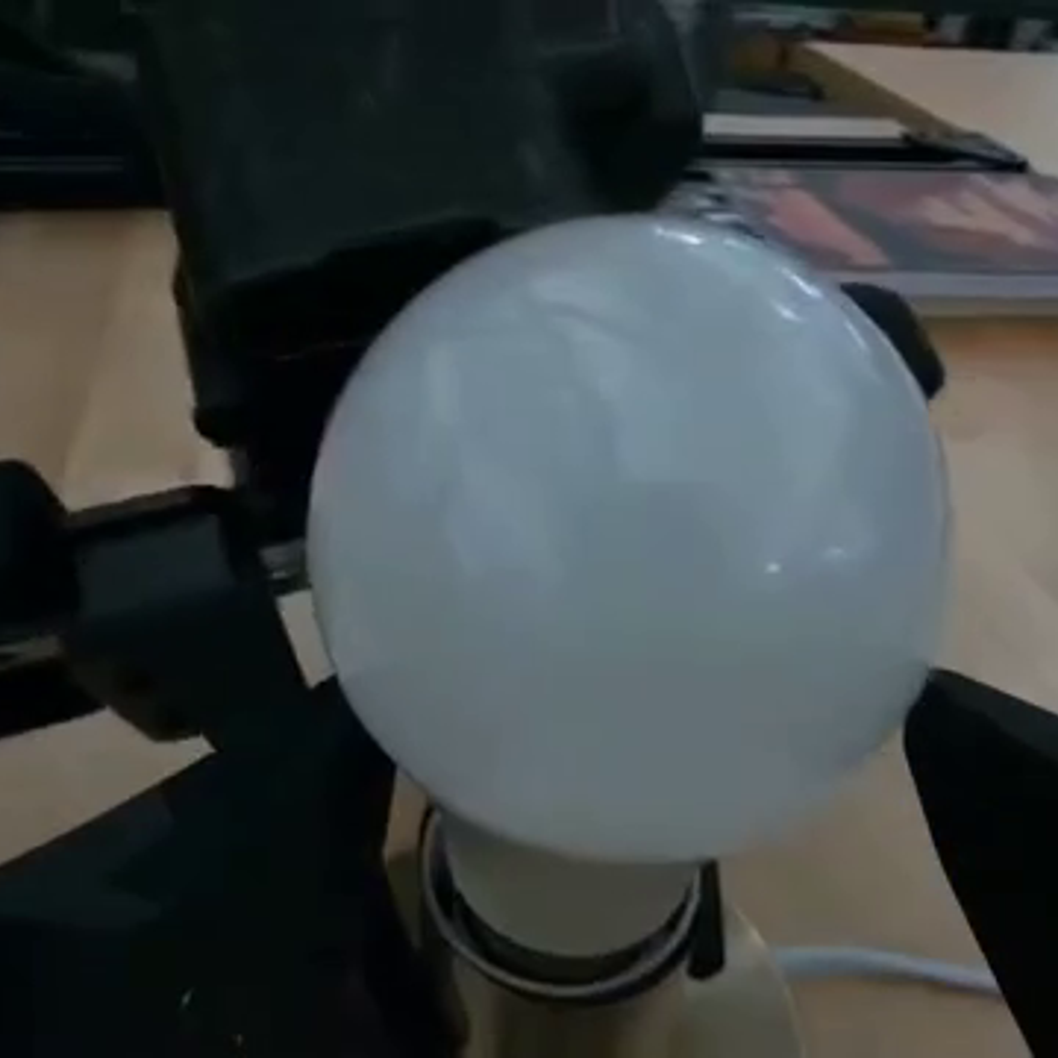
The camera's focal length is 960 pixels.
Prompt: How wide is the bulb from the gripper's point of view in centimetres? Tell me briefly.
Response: About 5.4cm.

